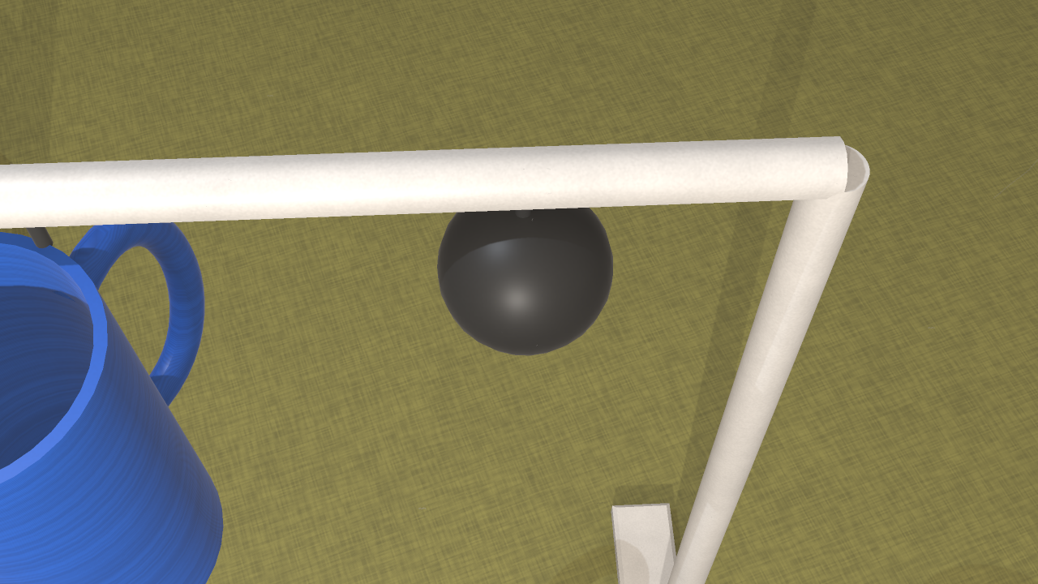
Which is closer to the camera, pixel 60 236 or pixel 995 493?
pixel 995 493

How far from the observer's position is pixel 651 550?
0.61 m

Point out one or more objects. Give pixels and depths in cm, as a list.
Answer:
- ball [525,276]: 26.9 cm

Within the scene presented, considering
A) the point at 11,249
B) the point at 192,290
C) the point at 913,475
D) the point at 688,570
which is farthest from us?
the point at 913,475

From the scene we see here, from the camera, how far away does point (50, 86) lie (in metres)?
0.79

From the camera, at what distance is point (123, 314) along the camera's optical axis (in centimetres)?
69.5

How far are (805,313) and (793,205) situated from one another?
0.04 m

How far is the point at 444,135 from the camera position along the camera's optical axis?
0.77m

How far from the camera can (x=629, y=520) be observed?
0.61 metres

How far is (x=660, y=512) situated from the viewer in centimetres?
61.8

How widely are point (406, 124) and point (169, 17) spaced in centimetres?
19.5

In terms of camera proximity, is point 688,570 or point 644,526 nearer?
point 688,570

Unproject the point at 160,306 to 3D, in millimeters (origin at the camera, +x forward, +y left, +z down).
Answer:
(699, 210, 8)

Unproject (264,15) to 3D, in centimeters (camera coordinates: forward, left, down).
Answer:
(83.1, 17.7, -19.3)

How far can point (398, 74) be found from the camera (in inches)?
31.55

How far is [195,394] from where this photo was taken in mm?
667

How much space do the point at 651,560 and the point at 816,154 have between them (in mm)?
383

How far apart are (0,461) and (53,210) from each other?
121 millimetres
